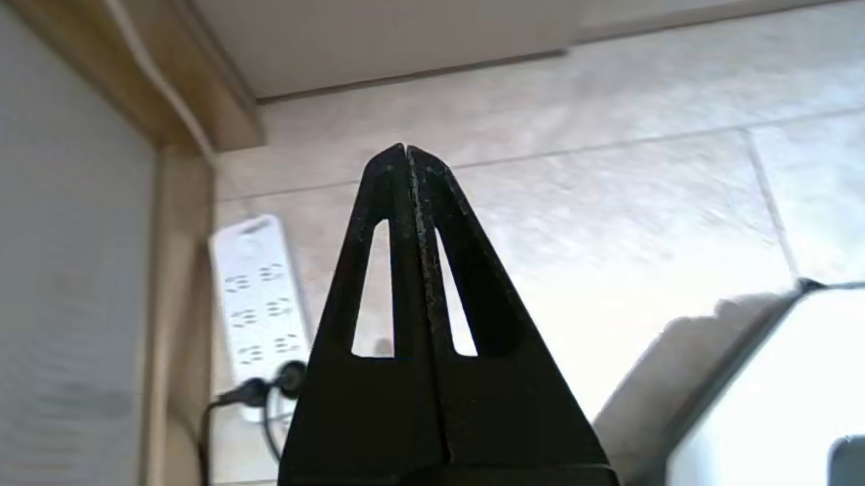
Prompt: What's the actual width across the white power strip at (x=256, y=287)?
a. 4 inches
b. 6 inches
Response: a.

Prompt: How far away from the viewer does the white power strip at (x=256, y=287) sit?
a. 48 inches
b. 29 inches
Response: b.

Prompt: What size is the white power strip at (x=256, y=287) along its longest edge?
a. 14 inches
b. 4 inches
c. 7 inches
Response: c.

